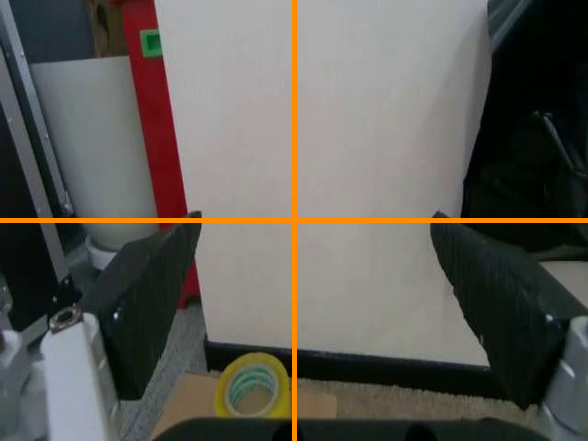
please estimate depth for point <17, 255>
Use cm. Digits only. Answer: 67.5
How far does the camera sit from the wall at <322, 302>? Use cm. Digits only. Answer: 55.3
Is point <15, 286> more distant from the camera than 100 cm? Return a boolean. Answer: False
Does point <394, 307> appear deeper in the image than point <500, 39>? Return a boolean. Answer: True
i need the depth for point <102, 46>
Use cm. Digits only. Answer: 80.4
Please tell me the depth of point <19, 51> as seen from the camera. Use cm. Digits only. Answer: 85.2
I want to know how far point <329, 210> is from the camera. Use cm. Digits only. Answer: 49.9
